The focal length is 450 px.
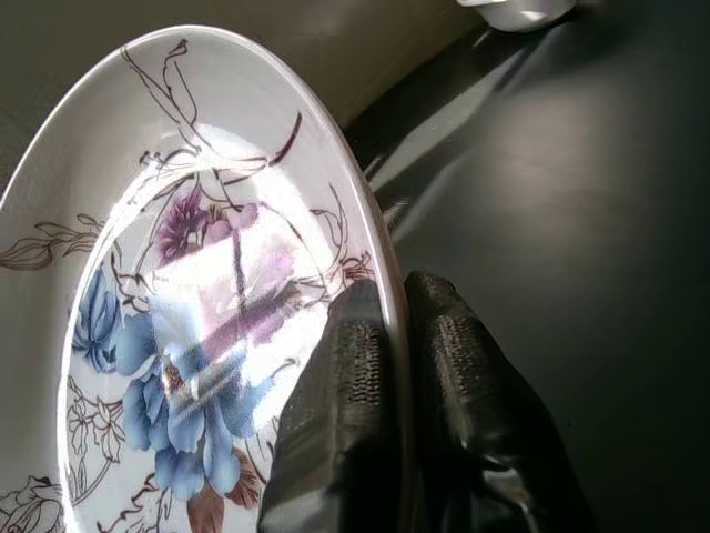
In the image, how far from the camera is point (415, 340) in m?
0.07

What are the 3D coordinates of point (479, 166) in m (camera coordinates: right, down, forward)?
(0.092, -0.069, 0.329)

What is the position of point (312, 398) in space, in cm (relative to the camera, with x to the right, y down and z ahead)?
(-0.6, 1.9, 6.3)

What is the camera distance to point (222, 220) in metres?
0.14

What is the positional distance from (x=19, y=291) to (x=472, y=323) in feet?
0.62

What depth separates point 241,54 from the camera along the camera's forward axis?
11.1 cm

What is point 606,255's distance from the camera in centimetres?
23.0

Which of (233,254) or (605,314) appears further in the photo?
(605,314)

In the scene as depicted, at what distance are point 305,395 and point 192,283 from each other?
89 millimetres

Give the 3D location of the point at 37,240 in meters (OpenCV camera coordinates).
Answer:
(-0.124, -0.008, 0.175)

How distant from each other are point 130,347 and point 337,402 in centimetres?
12.4

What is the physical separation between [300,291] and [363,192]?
0.133ft

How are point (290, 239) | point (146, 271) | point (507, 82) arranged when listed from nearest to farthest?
point (290, 239), point (146, 271), point (507, 82)

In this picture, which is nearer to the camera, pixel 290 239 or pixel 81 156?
pixel 290 239

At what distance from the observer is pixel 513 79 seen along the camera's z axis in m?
0.39

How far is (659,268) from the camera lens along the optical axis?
0.696ft

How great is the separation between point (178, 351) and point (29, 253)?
0.281 ft

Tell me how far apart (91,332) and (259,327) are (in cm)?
9.0

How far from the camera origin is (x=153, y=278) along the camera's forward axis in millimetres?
155

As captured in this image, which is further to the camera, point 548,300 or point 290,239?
point 548,300

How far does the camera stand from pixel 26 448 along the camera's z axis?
17.4 cm

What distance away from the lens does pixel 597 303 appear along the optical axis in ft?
0.70

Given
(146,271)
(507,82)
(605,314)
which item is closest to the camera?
(146,271)
